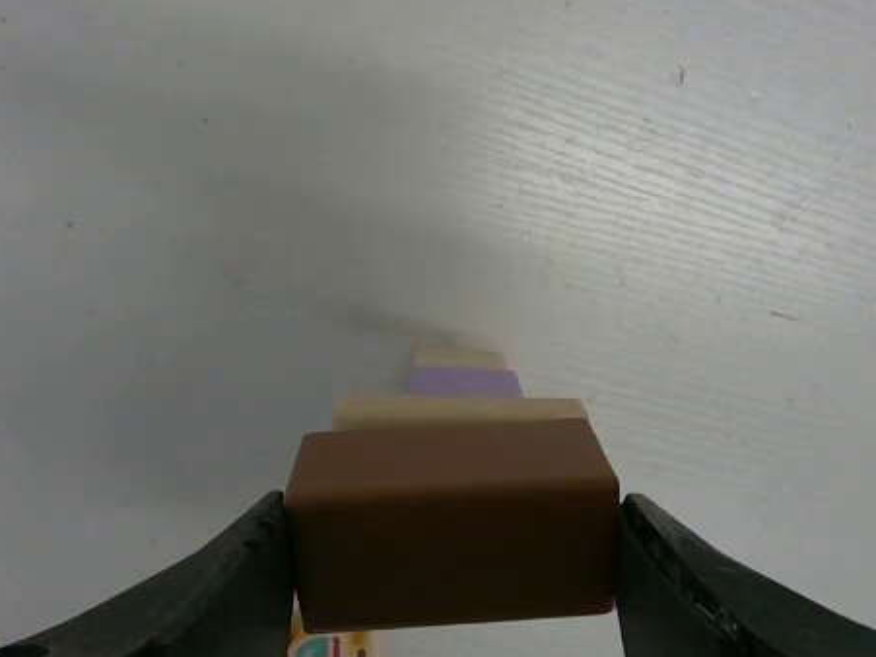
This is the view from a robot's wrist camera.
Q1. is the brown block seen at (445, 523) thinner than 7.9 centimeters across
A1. yes

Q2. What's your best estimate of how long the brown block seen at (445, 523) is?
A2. 5.7 centimeters

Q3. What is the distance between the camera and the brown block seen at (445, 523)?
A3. 13.3 centimeters

